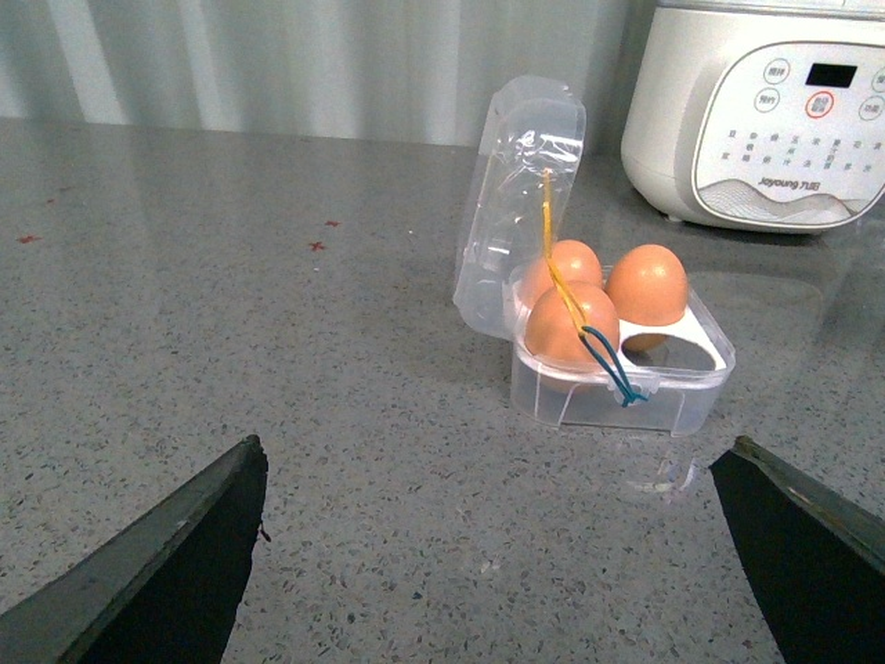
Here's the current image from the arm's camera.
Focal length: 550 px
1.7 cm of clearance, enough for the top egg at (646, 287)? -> no
